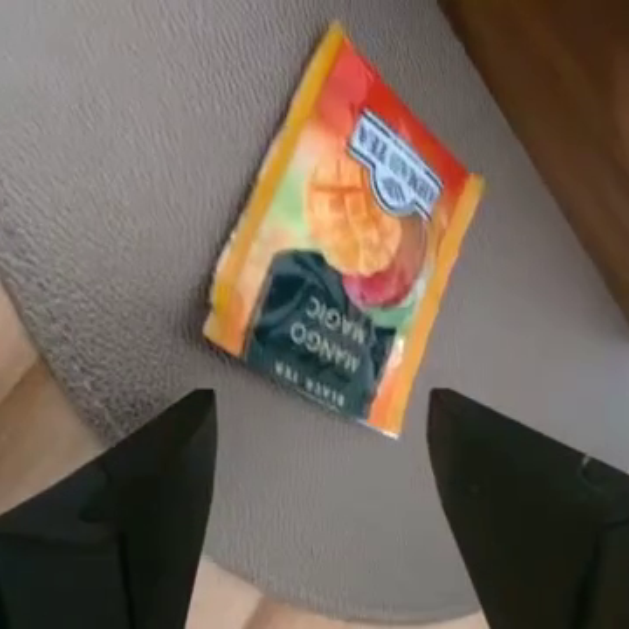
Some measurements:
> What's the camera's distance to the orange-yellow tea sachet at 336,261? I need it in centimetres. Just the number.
13.2
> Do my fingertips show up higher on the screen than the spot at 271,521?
yes
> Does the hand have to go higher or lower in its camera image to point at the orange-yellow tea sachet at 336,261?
up
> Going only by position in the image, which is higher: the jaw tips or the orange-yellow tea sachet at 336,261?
the orange-yellow tea sachet at 336,261
